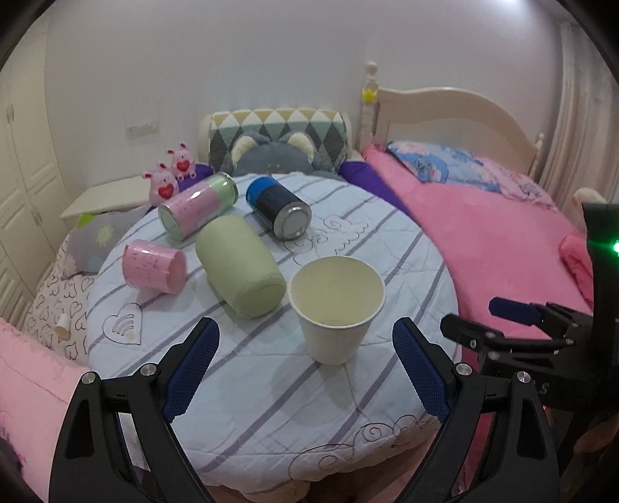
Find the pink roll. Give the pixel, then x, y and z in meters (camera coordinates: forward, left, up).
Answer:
[154,265], at (0.230, 0.168, -0.013)

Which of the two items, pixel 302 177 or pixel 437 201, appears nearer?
pixel 302 177

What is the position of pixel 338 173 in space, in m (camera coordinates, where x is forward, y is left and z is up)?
(1.055, -0.160, 0.374)

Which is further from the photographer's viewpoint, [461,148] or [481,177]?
[461,148]

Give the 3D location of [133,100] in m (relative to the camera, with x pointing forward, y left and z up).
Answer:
(0.883, 0.970, 0.873)

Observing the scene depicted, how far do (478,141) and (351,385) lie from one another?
1.750 meters

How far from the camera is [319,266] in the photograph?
7.77 inches

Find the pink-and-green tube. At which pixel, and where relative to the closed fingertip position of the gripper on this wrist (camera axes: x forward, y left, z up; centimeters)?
(197, 211), offset (20.6, 16.2, 10.0)

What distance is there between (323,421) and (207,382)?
0.359 feet

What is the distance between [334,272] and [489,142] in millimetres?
1791

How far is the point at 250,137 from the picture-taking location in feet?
3.059

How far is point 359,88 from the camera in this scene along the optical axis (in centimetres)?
100.7

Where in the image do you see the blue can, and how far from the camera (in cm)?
[279,211], 31.8 cm

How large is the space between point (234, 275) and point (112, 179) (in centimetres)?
166.0

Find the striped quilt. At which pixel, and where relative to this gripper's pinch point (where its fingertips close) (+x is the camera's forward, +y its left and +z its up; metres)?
(387, 248), offset (0.214, -0.126, 0.044)

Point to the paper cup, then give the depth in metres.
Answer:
(336, 306), 0.215 metres

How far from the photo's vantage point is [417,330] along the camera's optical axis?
9.6cm

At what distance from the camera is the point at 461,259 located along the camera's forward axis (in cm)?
56.7

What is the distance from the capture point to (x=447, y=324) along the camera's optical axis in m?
0.143

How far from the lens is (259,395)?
18.2cm

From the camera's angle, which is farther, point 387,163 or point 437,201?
point 387,163

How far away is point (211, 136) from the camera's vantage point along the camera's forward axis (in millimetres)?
969

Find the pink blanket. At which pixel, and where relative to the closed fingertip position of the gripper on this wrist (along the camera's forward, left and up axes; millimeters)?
(503, 248), offset (458, -663, 54)
